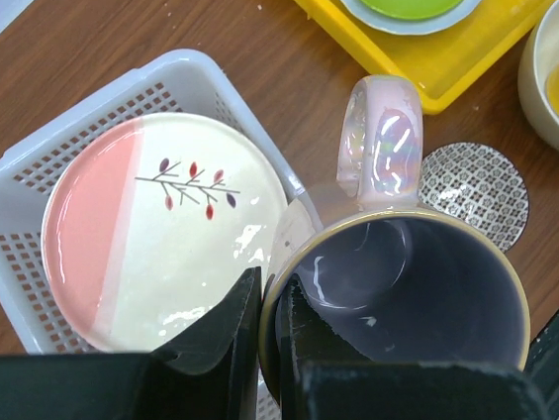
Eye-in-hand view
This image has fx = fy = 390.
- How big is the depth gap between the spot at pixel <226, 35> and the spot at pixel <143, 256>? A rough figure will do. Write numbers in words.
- Five inches.
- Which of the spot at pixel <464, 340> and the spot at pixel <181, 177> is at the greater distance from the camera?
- The spot at pixel <181, 177>.
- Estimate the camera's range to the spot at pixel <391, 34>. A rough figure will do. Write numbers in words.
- Seventeen inches.
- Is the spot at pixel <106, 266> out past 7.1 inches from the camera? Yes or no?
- Yes.
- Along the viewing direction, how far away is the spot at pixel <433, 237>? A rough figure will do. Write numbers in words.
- Six inches.
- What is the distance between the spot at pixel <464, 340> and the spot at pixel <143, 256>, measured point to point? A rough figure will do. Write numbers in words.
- Ten inches.
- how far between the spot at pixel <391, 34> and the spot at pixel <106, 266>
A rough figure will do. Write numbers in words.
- Fifteen inches.
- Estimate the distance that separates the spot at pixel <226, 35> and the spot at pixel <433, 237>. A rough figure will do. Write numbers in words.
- Sixteen inches.
